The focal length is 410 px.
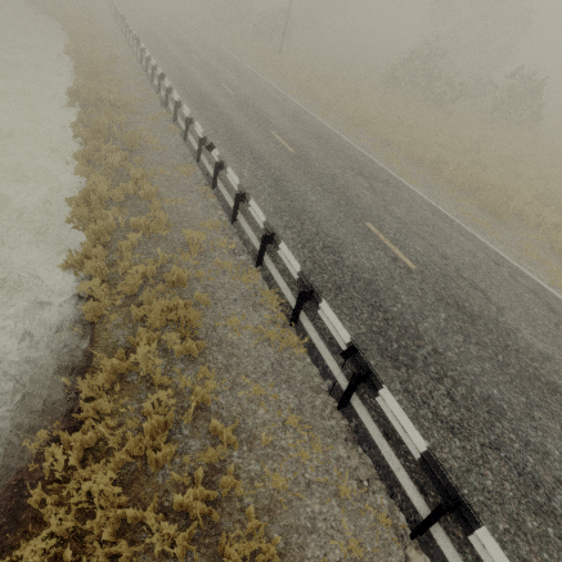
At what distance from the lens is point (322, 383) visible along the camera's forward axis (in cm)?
732

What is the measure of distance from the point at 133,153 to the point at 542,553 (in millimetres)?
13886

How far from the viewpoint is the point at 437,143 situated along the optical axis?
21.5m

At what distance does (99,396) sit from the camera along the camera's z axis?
6.20 m

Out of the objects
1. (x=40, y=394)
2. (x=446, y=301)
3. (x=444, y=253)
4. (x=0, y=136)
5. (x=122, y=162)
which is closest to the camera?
(x=40, y=394)

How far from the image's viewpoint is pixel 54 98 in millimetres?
17851

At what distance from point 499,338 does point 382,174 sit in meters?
8.68

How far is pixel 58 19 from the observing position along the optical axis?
102 ft

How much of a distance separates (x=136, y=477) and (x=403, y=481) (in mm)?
3755

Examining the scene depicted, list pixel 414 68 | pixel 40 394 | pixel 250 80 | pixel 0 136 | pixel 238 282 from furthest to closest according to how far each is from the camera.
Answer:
pixel 414 68
pixel 250 80
pixel 0 136
pixel 238 282
pixel 40 394

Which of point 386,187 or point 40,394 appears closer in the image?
point 40,394

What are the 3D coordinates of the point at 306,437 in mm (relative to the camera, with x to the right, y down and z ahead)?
(368, 2441, 6417)

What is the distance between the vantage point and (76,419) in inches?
232

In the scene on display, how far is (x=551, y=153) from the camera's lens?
2382cm

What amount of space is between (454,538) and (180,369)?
4549 mm

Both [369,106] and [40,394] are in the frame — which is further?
[369,106]

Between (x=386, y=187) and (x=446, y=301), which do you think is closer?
(x=446, y=301)

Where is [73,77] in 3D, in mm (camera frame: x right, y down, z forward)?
(-10576, -10324, 20062)

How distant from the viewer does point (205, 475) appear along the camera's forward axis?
5.54 metres

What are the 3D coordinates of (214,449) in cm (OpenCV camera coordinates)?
(-92, 229, 546)

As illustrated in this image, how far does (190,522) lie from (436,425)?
4.18m
